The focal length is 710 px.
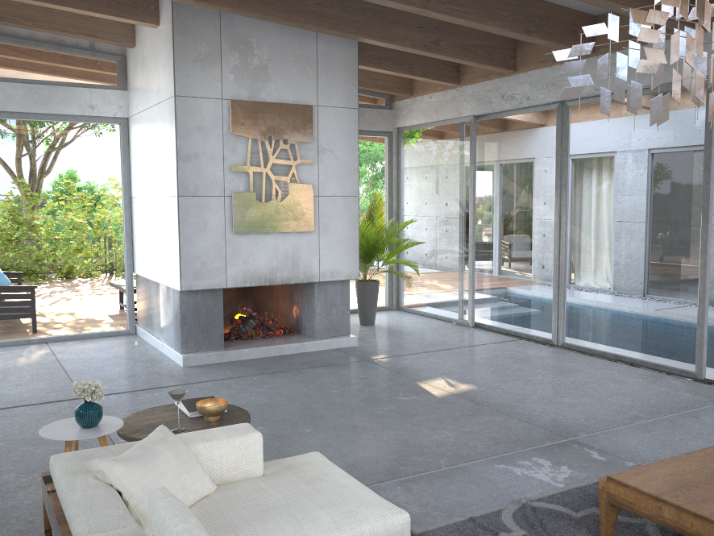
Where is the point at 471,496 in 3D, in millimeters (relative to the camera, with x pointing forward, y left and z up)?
(4008, -647, -1285)

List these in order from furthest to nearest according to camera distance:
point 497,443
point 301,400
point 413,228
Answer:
point 413,228, point 301,400, point 497,443

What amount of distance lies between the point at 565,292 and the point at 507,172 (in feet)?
5.62

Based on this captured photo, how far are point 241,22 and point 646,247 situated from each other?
463 centimetres

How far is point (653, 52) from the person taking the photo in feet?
7.38

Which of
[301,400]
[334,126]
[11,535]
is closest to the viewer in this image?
[11,535]

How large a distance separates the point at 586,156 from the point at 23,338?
6739 mm

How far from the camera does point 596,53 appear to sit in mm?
7206

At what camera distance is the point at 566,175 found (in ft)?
25.8

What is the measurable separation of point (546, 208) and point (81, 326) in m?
5.74

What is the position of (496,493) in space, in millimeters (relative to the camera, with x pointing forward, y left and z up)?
(4037, -794, -1282)

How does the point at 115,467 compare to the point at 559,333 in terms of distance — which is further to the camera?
the point at 559,333

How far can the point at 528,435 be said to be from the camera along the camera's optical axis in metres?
5.03

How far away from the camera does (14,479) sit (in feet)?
14.2

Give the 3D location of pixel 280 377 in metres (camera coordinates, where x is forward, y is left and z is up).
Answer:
(6.76, 0.72, -1.04)

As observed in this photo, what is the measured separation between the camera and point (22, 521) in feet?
12.4

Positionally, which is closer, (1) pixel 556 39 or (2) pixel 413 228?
(1) pixel 556 39

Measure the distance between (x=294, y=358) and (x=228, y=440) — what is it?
4.08 m

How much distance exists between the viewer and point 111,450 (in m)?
3.31

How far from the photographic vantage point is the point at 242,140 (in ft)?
24.1

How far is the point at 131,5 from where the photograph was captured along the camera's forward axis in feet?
23.5

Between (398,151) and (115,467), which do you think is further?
(398,151)

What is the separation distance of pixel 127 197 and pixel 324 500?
6553 mm
